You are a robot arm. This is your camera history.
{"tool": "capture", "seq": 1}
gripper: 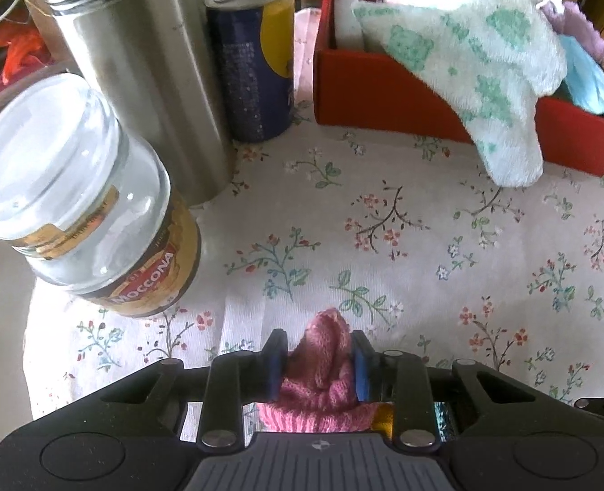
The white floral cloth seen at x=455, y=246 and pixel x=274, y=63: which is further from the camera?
the white floral cloth seen at x=455, y=246
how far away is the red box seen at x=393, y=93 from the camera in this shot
19.4 cm
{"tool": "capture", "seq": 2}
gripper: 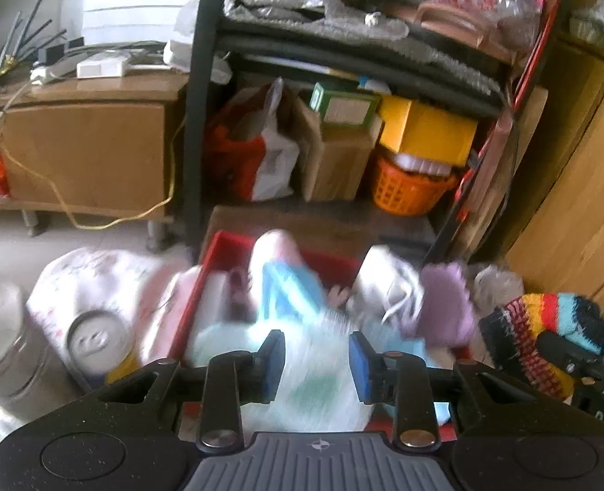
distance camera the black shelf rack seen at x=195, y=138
52.1 cm
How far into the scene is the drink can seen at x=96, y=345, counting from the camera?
18.4 cm
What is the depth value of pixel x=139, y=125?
49.1 cm
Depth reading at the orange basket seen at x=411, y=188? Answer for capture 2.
72.4 cm
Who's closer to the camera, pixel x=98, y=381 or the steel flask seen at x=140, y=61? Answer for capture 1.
the steel flask seen at x=140, y=61
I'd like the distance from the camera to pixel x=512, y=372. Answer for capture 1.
16.5 cm
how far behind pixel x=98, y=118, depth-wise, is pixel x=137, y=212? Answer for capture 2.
13.2 cm
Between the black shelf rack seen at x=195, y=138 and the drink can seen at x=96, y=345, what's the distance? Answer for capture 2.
41.6 cm
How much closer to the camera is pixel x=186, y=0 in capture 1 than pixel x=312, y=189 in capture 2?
61.1 cm
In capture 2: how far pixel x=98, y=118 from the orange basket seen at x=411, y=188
65.4 cm
